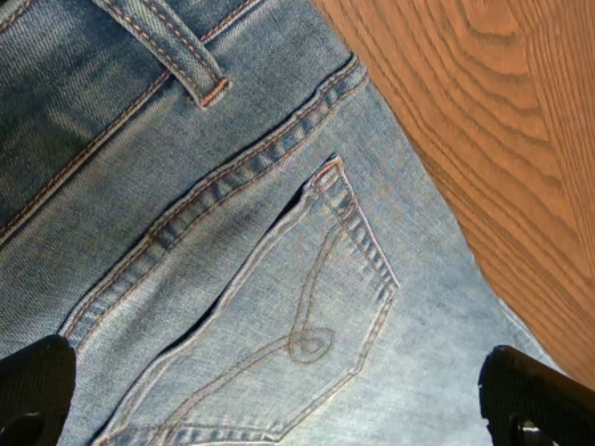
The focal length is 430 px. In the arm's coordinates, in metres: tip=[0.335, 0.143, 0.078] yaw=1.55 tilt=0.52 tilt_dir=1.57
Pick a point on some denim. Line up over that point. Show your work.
Denim: pixel (144, 189)
Spot straight below the gripper: (165, 211)
Error right in the image: about -0.006 m
Error up in the image: about 0.010 m
Image right, in the arm's axes = (cos(yaw), sin(yaw)) = (cos(1.55), sin(1.55)) = (0.021, 1.000)
Image up, in the arm's axes = (-sin(yaw), cos(yaw)) = (-1.000, 0.021)
Move = error right * image right + error up * image up = -0.006 * (0.021, 1.000) + 0.010 * (-1.000, 0.021) = (-0.010, -0.006) m
New position = tip + move = (0.335, 0.143) + (-0.010, -0.006) = (0.325, 0.137) m
Distance to move = sqrt((-0.010)^2 + (-0.006)^2) = 0.012 m
Lined up before moving (within 0.02 m)? 0.012 < 0.02, so yes
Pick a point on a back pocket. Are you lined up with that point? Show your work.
Back pocket: pixel (274, 352)
Spot straight below the gripper: (165, 211)
Error right in the image: about 0.045 m
Error up in the image: about -0.087 m
Image right, in the arm's axes = (cos(yaw), sin(yaw)) = (cos(1.55), sin(1.55)) = (0.021, 1.000)
Image up, in the arm's axes = (-sin(yaw), cos(yaw)) = (-1.000, 0.021)
Move = error right * image right + error up * image up = 0.045 * (0.021, 1.000) + (-0.087) * (-1.000, 0.021) = (0.088, 0.043) m
New position = tip + move = (0.335, 0.143) + (0.088, 0.043) = (0.423, 0.186) m
Distance to move = sqrt(0.088^2 + 0.043^2) = 0.098 m
Lined up (within 0.02 m)? 0.098 >= 0.02, so no
